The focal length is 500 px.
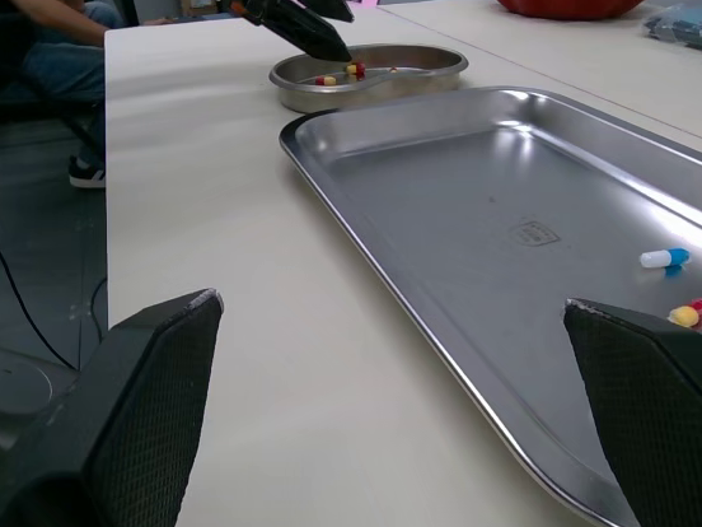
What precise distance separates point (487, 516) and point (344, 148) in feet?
0.827

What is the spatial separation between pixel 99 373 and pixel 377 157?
284 millimetres

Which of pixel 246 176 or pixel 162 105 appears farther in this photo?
pixel 162 105

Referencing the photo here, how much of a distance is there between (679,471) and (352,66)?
0.449m

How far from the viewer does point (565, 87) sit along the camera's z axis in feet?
1.477

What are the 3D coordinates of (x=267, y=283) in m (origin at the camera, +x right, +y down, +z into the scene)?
(-0.038, 0.009, 0.226)

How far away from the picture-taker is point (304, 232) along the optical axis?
0.260 m

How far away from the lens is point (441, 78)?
41.1 centimetres

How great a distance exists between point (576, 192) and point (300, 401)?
20.9 centimetres

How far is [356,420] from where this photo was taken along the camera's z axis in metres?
0.162

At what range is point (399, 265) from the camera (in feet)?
0.677

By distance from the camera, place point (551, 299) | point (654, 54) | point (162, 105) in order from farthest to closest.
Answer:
1. point (654, 54)
2. point (162, 105)
3. point (551, 299)

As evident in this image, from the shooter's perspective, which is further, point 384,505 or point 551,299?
point 551,299

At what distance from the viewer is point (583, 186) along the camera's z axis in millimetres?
294

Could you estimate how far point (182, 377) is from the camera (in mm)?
79

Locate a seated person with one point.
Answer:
[57, 64]

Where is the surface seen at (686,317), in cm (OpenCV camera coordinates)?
(13.1, 2.1, 19.0)

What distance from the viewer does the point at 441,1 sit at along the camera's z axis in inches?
31.98
